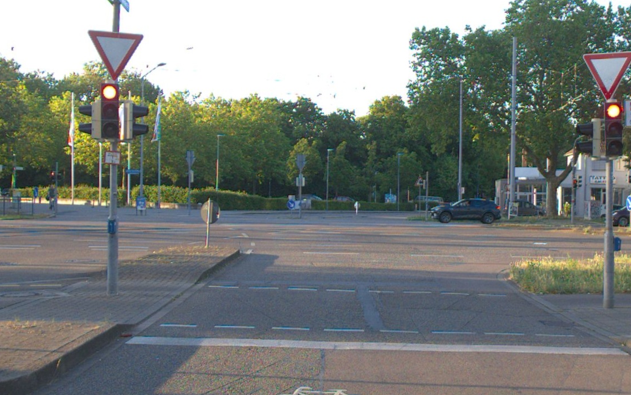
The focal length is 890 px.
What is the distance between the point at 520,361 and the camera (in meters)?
9.14

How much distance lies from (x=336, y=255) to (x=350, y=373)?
52.3ft

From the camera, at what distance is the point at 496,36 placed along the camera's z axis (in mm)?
73014

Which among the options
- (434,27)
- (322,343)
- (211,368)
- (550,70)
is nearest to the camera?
(211,368)

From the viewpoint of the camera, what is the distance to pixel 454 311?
13.4 metres

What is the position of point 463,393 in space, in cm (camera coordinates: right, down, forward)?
(123, 157, 741)

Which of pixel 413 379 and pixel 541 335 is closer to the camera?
pixel 413 379

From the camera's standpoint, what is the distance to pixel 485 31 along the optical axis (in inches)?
2959

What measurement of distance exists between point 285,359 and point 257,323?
260 cm

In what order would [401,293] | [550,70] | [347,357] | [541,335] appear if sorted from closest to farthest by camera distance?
[347,357]
[541,335]
[401,293]
[550,70]

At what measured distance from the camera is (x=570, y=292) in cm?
1607

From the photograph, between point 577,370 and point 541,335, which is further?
point 541,335

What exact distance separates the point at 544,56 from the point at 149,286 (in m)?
52.5

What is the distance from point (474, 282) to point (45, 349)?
10.9 meters

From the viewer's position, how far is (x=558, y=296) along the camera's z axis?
15630 mm

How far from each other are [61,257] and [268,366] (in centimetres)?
1516

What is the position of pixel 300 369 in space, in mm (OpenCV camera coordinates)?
(-144, 1560, 8534)

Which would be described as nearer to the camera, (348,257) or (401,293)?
(401,293)

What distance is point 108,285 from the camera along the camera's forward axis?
15668 millimetres

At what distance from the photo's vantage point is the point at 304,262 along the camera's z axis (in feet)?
71.1

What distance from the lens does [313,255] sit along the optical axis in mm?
24211

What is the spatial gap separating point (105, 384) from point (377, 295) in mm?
8168

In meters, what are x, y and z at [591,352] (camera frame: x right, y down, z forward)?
(3.08, 1.64, 9.80)
